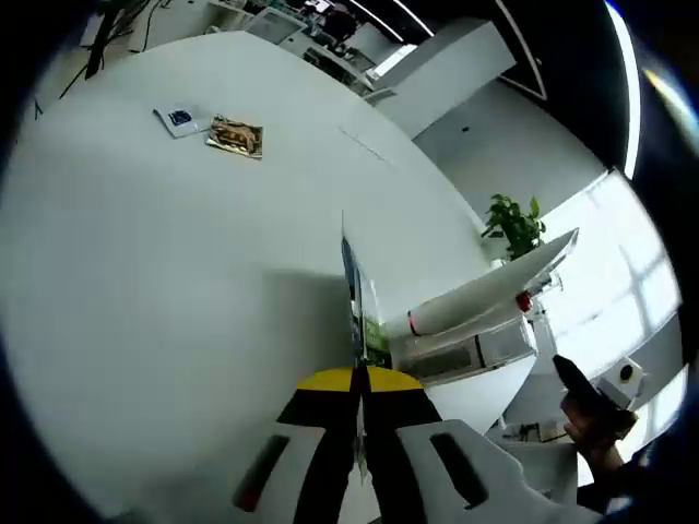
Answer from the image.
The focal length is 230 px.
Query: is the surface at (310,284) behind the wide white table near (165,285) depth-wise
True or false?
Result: True.
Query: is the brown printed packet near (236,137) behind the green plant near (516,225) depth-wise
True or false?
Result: False.
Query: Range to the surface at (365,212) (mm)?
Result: 300
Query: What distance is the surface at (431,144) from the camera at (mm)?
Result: 3160
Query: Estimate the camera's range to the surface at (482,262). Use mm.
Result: 744
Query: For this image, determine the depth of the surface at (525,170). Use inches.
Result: 81.1
